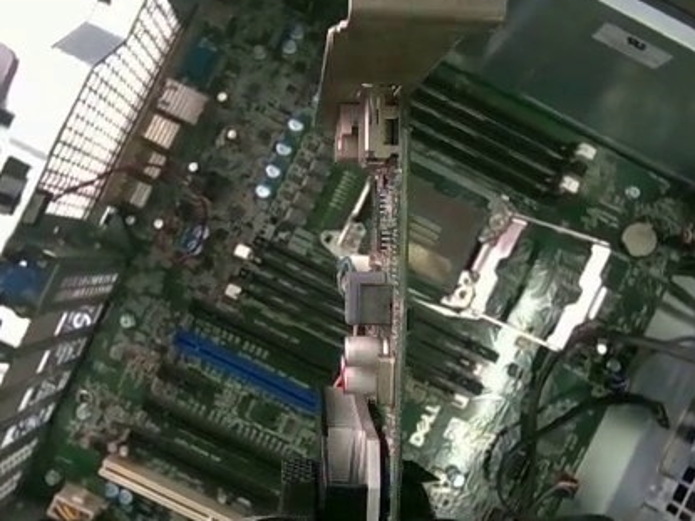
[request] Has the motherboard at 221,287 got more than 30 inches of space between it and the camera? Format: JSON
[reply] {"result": false}
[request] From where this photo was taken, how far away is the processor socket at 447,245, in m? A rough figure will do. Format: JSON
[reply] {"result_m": 0.38}
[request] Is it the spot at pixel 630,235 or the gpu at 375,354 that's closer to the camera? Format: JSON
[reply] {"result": "gpu at 375,354"}
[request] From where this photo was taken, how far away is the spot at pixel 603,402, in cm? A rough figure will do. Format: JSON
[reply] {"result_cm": 38}
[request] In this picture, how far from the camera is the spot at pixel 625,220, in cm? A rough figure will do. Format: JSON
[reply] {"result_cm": 39}
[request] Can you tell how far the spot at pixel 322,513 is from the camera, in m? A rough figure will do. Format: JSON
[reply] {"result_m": 0.12}
